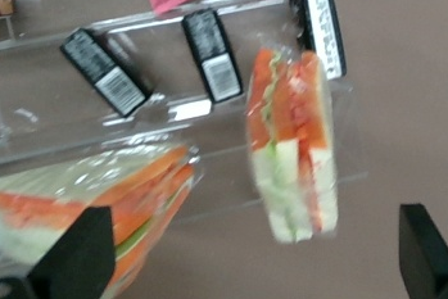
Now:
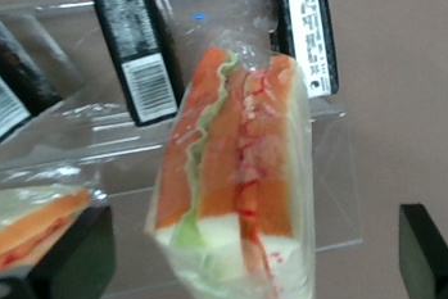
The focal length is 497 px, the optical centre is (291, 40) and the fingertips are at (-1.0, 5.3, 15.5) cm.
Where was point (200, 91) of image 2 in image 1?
[261, 77]
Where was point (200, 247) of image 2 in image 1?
[276, 160]
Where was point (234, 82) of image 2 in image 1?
[281, 71]
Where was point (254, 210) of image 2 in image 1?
[305, 138]
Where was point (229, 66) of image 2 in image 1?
[275, 60]
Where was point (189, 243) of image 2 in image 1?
[270, 158]
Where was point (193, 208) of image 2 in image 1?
[272, 138]
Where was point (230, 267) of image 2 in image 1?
[291, 174]
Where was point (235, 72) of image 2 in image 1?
[280, 64]
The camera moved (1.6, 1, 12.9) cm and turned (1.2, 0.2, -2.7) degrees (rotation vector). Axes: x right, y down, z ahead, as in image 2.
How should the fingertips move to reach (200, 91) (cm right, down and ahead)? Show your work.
Same point in image 1: (261, 77)
Lens distortion: small
With the camera's turn undone = (261, 77) rotated by (-1.2, -0.2, 2.7) degrees = (257, 86)
Parallax in x = 257 − 200 = 57 px
Pixels from centre = 257 − 291 = -34 px
Depth = (focal length × move right − pixels from centre × move ahead) ÷ parallax = (497 × 1.6 − (-34) × 12.9) ÷ 57 = (795.2 − (-438.6)) ÷ 57 = 1233.8 ÷ 57 = 21.6 cm
Right of the camera = (x − centre x) × depth ÷ focal length = (200 − 291) × 21.6 ÷ 497 = -4.0 cm
Down from the camera = (y − centre y) × depth ÷ focal length = (91 − 40) × 21.6 ÷ 497 = 2.2 cm
Offset = (right, down, depth) − fingertips = (-4.0, 2.2, 21.6) − (-1.0, 5.3, 15.5) = (-3.0, -3.1, 6.1) cm
Between the fingers? no
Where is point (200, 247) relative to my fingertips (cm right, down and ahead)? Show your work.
Same point in image 1: (276, 160)
Lens distortion: small
With the camera's turn undone = (276, 160) rotated by (-1.2, -0.2, 2.7) degrees = (268, 170)
Parallax in y = 170 − 247 = -77 px
Pixels from centre = 170 − 40 = 130 px
Depth = (focal length × move down − pixels from centre × move ahead) ÷ parallax = (497 × 1 − 130 × 12.9) ÷ (-77) = (497 − 1677) ÷ (-77) = -1180 ÷ (-77) = 15.3 cm
Right of the camera = (x − centre x) × depth ÷ focal length = (200 − 291) × 15.3 ÷ 497 = -2.8 cm
Down from the camera = (y − centre y) × depth ÷ focal length = (247 − 40) × 15.3 ÷ 497 = 6.4 cm
Offset = (right, down, depth) − fingertips = (-2.8, 6.4, 15.3) − (-1.0, 5.3, 15.5) = (-1.8, 1.1, -0.2) cm
Between the fingers? maybe
